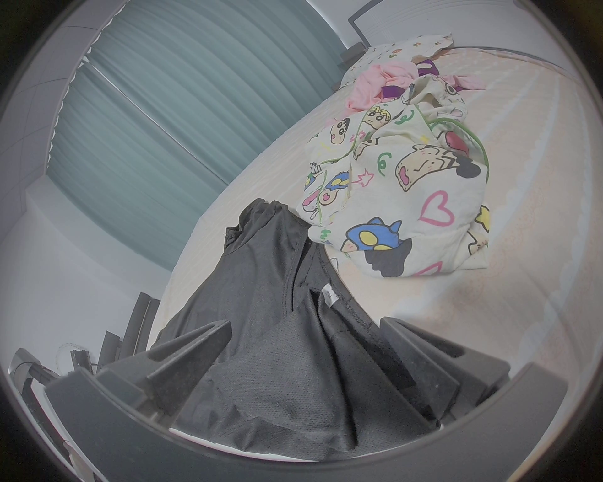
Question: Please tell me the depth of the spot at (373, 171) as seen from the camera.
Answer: ~137 millimetres

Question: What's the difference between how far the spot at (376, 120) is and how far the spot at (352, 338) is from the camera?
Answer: ~60 millimetres

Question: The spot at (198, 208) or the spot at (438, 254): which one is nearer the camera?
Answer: the spot at (438, 254)

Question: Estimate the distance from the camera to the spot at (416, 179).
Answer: ~88 millimetres

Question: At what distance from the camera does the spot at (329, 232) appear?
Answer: ~131 millimetres

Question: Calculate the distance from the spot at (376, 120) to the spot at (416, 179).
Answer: ~135 millimetres

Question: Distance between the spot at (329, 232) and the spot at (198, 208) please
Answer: ~1880 millimetres

